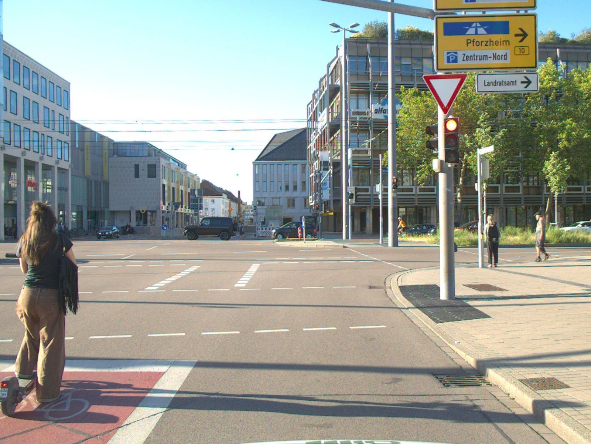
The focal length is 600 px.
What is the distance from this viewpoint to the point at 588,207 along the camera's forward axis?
7511 cm

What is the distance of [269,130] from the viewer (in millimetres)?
37291

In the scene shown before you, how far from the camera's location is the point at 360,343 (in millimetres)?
7252

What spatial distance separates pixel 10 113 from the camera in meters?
69.0

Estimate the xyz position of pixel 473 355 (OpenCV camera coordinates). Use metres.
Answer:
(2.00, 1.42, 6.62)

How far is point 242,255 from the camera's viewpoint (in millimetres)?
24052

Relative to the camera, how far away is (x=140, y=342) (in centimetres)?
746

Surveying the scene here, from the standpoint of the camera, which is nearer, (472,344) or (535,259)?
(472,344)

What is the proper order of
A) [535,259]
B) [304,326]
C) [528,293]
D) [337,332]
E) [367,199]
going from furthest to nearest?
[367,199] > [535,259] > [528,293] > [304,326] > [337,332]

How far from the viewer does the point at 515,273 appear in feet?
51.7

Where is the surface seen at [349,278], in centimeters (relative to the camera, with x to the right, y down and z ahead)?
(135, 136, 1496)

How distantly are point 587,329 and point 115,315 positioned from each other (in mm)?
6874

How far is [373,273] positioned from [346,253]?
842 cm

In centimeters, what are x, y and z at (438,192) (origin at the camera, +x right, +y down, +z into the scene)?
(1601, -319, 6616)

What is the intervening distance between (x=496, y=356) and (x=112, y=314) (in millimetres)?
5946

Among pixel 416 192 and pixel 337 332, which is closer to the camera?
pixel 337 332

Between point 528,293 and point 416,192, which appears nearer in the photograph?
point 528,293

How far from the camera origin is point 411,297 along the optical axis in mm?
11615

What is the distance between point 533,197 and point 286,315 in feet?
210

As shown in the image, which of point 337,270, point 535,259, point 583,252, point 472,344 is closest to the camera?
point 472,344

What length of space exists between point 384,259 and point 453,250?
18.1 feet

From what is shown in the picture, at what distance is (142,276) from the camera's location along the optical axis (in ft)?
52.8

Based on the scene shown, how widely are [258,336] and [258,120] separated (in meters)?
27.2
